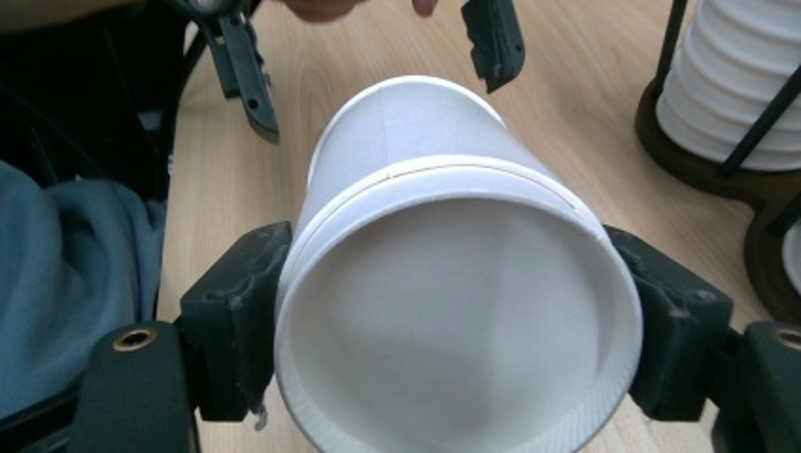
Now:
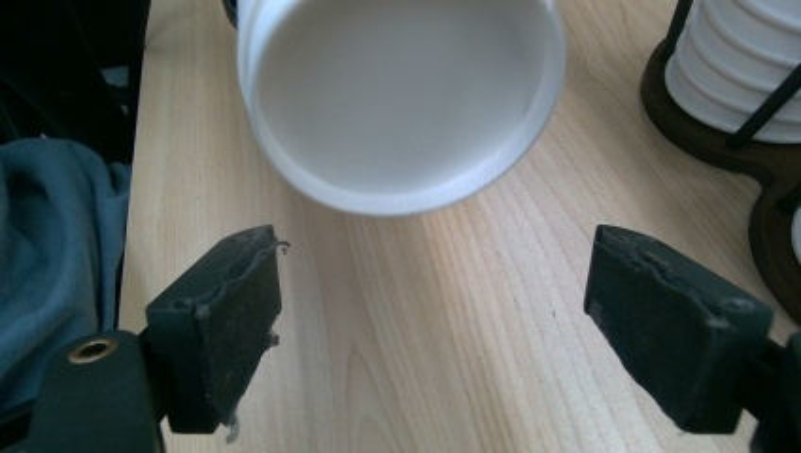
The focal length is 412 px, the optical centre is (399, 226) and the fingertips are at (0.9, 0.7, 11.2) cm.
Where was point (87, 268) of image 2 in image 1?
[129, 297]
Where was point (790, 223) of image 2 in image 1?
[781, 246]
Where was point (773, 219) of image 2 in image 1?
[765, 242]
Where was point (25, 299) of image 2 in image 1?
[75, 326]
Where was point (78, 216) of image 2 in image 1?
[121, 249]
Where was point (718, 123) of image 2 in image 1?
[708, 154]
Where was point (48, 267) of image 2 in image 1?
[94, 297]
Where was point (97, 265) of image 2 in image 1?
[137, 294]
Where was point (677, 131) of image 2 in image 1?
[671, 162]
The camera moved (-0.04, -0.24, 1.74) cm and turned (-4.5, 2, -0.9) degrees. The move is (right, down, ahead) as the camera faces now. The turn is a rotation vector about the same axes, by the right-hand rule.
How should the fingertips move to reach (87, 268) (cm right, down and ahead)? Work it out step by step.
In image 1: (129, 297)
Lens distortion: small
Corrected for the turn = (129, 297) rotated by (4.5, -2, 0.9) degrees = (110, 261)
Parallax in x = 110 - 87 = 23 px
Pixels from centre = 110 - 399 = -289 px
Depth = (focal length * move right - pixels from centre * move ahead) / parallax = (412 * (-0.04) - (-289) * 1.74) / 23 = (-16.48 - (-502.86)) / 23 = 486.38 / 23 = 21.1 cm
Right of the camera = (x - centre x) * depth / focal length = (87 - 399) * 21.1 / 412 = -16.0 cm
Down from the camera = (y - centre y) * depth / focal length = (268 - 226) * 21.1 / 412 = 2.2 cm
Offset = (right, down, depth) - fingertips = (-16.0, 2.2, 21.1) - (0.9, 0.7, 11.2) = (-16.9, 1.5, 9.9) cm
Between the fingers? no
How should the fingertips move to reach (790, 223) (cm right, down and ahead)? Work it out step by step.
In image 1: (781, 246)
Lens distortion: small
Corrected for the turn = (781, 246) rotated by (4.5, -2, 0.9) degrees = (755, 219)
Parallax in x = 755 - 790 = -35 px
Pixels from centre = 755 - 399 = 356 px
Depth = (focal length * move right - pixels from centre * move ahead) / parallax = (412 * (-0.04) - 356 * 1.74) / (-35) = (-16.48 - 619.44) / (-35) = -635.92 / (-35) = 18.2 cm
Right of the camera = (x - centre x) * depth / focal length = (790 - 399) * 18.2 / 412 = 17.3 cm
Down from the camera = (y - centre y) * depth / focal length = (223 - 226) * 18.2 / 412 = -0.1 cm
Offset = (right, down, depth) - fingertips = (17.3, -0.1, 18.2) - (0.9, 0.7, 11.2) = (16.4, -0.8, 7.0) cm
Between the fingers? no
